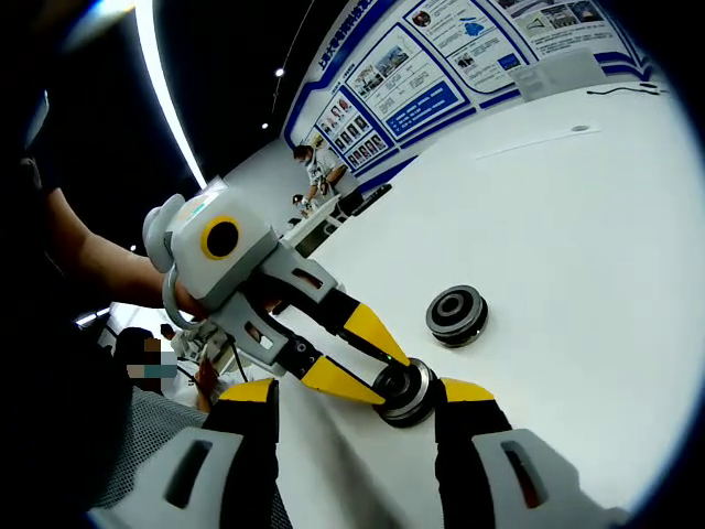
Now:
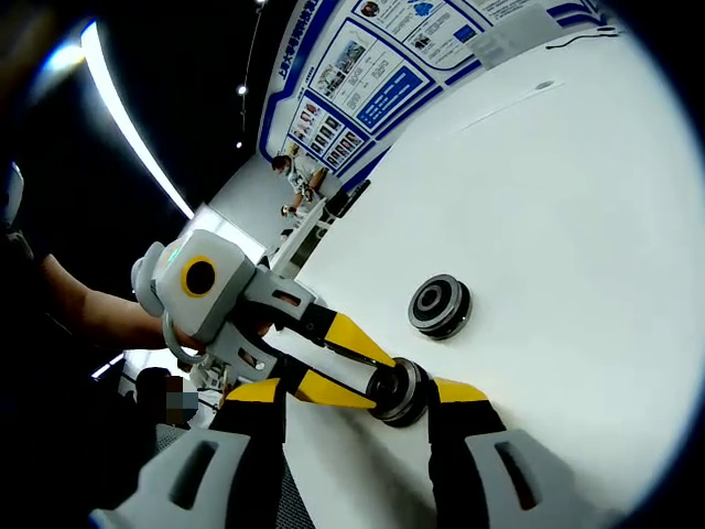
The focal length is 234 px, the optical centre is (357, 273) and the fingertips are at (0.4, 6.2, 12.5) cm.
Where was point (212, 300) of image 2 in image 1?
[228, 265]
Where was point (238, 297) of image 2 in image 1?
[255, 268]
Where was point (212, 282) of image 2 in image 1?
[233, 246]
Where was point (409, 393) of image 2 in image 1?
[421, 394]
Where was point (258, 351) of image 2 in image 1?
[267, 327]
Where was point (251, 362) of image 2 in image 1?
[257, 338]
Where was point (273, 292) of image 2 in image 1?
[293, 270]
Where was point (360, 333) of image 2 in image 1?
[381, 327]
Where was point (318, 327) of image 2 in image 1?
[337, 314]
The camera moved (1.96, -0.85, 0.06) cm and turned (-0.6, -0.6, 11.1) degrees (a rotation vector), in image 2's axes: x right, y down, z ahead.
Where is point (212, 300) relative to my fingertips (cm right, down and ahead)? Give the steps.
Match in image 1: (228, 265)
Lens distortion: too large to triangulate
Depth ≈ 13.2 cm
Right of the camera ≈ -9.5 cm
Down from the camera ≈ 1.8 cm
From the fingertips = (right, down, depth) − fingertips = (-9.5, 1.8, 13.2) − (0.4, 6.2, 12.5) = (-9.9, -4.4, 0.7) cm
Between the fingers? no
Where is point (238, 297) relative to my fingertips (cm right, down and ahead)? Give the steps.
Match in image 1: (255, 268)
Lens distortion: too large to triangulate
Depth ≈ 16.0 cm
Right of the camera ≈ -8.9 cm
Down from the camera ≈ 1.8 cm
From the fingertips = (right, down, depth) − fingertips = (-8.9, 1.8, 16.0) − (0.4, 6.2, 12.5) = (-9.3, -4.4, 3.5) cm
Between the fingers? no
